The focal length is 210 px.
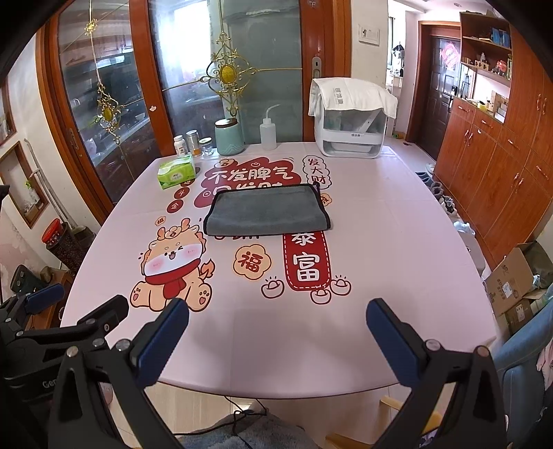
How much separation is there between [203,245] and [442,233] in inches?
25.45

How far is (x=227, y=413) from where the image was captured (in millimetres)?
760

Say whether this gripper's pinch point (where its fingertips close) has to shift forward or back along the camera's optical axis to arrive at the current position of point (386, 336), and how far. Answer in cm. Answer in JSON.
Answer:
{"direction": "back", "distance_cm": 4.2}

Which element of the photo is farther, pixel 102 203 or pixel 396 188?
pixel 102 203

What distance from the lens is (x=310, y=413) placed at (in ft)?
2.430

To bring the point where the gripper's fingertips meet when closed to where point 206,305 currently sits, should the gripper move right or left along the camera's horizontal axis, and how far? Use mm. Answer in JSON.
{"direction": "left", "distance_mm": 139}

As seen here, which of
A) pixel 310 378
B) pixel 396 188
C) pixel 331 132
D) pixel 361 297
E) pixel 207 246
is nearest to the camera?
pixel 310 378

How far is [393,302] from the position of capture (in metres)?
0.360

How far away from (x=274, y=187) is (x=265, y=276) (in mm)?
298

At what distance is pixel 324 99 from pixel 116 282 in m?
0.795

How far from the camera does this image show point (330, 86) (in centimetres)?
54.9

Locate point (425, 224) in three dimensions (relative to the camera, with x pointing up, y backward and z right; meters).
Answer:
(0.036, -0.491, 0.419)

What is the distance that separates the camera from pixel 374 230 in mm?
487

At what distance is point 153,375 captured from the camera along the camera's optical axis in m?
0.066

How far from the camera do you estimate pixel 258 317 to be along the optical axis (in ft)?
1.190

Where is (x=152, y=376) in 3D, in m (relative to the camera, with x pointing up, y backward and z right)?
(-0.061, -0.065, -0.054)

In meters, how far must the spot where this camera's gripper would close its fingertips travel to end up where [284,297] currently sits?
0.271

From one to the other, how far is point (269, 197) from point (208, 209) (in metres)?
0.177

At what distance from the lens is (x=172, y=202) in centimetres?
61.4

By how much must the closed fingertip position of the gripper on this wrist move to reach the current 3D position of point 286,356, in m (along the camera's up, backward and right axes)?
(-0.163, -0.183, 0.013)

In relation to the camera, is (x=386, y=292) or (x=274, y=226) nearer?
(x=386, y=292)

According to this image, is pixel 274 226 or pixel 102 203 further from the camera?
pixel 102 203

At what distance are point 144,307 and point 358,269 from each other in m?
0.468

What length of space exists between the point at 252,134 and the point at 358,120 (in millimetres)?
468

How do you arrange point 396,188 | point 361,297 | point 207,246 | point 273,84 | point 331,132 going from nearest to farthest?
point 361,297 → point 207,246 → point 396,188 → point 331,132 → point 273,84

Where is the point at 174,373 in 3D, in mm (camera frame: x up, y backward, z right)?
(-244, -287, -184)

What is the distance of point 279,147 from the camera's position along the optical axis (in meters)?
0.823
